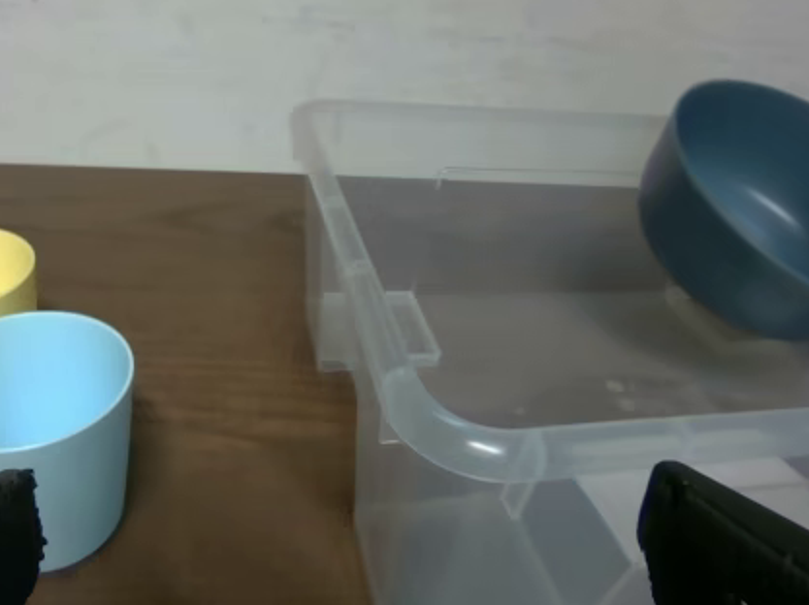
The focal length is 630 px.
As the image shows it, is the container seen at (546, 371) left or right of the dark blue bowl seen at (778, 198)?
Left.

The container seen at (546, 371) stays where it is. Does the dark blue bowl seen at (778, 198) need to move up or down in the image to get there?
Down.

